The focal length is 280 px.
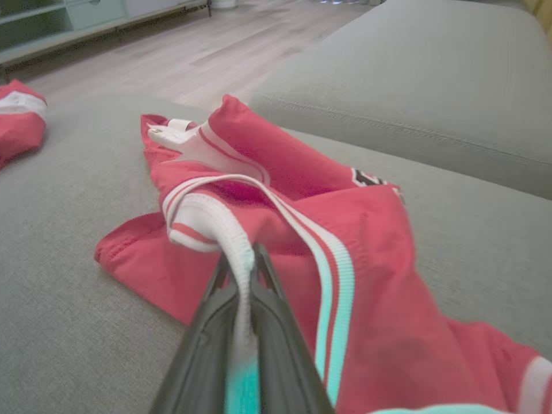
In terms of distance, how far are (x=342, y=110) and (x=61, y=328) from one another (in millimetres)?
479

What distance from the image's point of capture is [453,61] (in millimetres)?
580

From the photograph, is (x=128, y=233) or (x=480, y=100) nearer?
(x=128, y=233)

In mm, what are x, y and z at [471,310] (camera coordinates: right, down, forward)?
(117, 63, 178)

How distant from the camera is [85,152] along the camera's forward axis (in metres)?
0.314

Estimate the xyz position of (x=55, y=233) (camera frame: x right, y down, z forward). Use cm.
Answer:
(-18.8, 2.1, 21.8)

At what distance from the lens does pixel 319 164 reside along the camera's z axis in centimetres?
17.9

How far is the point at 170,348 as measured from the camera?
0.153 m

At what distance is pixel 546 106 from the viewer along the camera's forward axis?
0.487m

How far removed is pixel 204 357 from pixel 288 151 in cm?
14.1

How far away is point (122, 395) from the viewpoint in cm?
13.5

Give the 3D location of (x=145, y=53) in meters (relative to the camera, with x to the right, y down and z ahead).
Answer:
(-0.895, -1.062, 1.920)

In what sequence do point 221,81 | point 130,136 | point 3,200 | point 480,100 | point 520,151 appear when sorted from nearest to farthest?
point 3,200, point 130,136, point 520,151, point 480,100, point 221,81

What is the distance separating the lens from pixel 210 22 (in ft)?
8.521

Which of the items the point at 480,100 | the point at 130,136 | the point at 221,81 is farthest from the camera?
the point at 221,81

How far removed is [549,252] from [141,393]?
0.292 m

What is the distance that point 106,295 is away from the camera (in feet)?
0.581

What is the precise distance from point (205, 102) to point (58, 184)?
3.797ft

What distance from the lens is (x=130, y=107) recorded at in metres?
0.426

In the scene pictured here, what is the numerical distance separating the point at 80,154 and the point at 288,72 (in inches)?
16.64

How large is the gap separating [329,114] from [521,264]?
1.186 feet

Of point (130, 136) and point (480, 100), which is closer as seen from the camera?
point (130, 136)

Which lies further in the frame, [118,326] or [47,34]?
[47,34]
